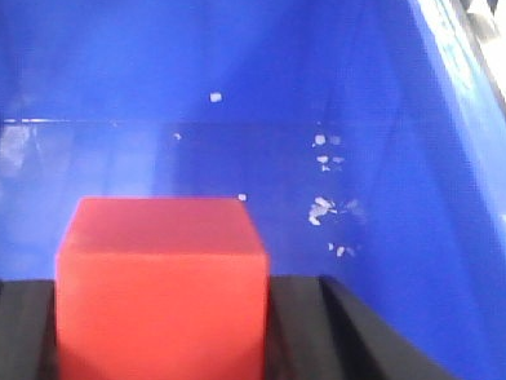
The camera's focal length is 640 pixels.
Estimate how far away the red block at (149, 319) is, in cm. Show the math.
True size ≈ 3.5 cm
Edge pixels: (57, 319), (264, 321)
Size in pixels = √((264 - 57)² + (321 - 319)²) = 207 px
Distance from the camera = focal length · true size / size in pixels = 640 · 3.5 / 207 = 10.8 cm
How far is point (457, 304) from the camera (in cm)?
23.8
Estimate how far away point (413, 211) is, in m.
0.291
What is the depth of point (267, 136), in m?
0.476
